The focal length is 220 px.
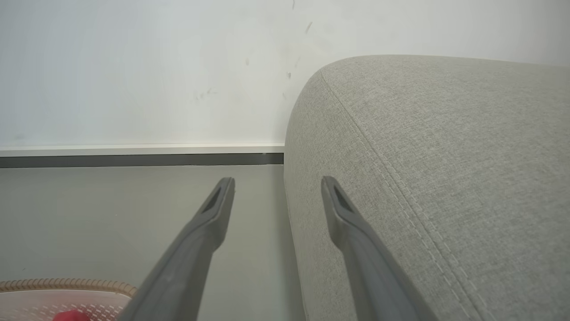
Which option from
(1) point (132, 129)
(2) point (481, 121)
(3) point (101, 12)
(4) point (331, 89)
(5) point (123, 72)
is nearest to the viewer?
(2) point (481, 121)

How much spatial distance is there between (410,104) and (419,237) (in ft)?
0.387

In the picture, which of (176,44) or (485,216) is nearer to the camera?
(485,216)

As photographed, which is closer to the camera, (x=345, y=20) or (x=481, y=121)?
(x=481, y=121)

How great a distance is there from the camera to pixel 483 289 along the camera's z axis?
9.1 centimetres

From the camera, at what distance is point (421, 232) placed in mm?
118

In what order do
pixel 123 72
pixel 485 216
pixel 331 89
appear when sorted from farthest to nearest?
pixel 123 72 → pixel 331 89 → pixel 485 216

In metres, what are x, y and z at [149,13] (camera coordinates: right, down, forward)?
(-0.240, -0.290, 0.362)

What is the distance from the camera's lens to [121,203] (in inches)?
18.59

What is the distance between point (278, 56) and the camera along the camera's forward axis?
43.1 centimetres

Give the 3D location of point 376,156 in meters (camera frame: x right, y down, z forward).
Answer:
(0.068, -0.016, 0.161)

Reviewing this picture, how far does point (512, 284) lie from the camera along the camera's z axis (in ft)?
0.286

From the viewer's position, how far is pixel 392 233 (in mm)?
128

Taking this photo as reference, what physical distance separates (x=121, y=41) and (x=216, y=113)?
0.213 metres

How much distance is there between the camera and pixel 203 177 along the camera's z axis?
0.553 metres

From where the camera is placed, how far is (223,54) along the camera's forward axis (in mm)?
419

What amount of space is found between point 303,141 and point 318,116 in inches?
1.41

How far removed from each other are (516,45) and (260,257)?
0.728 metres

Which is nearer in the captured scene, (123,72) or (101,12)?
(101,12)

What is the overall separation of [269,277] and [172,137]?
0.401 meters

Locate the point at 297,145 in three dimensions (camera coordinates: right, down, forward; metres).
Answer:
(0.015, -0.044, 0.286)

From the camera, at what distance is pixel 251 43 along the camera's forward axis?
0.412 m

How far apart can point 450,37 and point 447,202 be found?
50.5 centimetres
